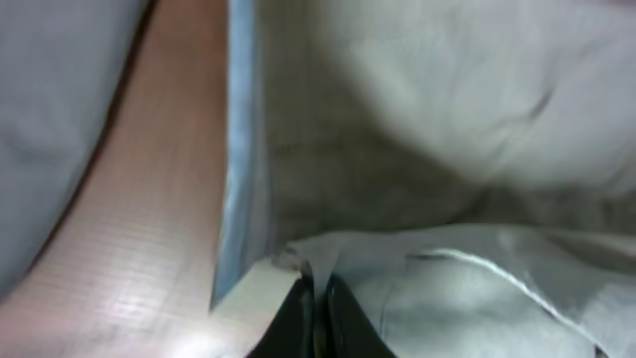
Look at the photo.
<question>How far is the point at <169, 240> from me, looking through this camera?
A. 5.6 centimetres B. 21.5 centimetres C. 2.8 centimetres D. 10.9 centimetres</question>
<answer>B.</answer>
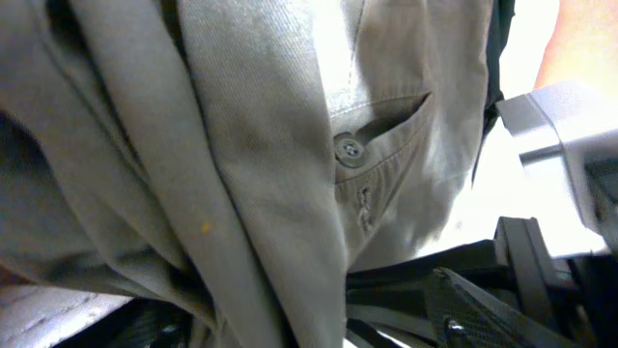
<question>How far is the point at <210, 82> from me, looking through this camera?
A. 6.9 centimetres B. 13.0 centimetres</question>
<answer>A.</answer>
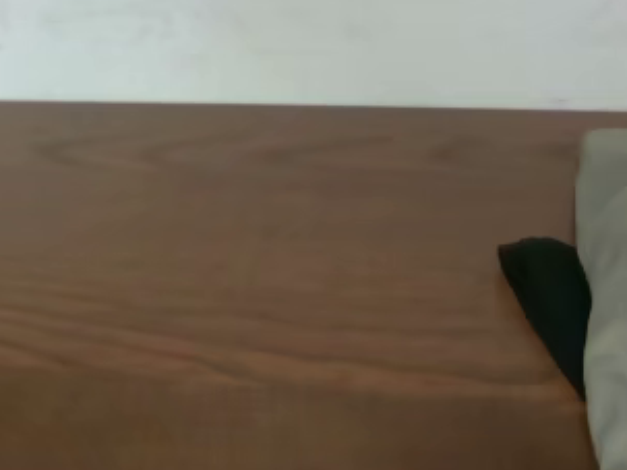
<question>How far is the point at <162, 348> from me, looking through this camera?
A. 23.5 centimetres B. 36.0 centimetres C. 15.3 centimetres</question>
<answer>B.</answer>
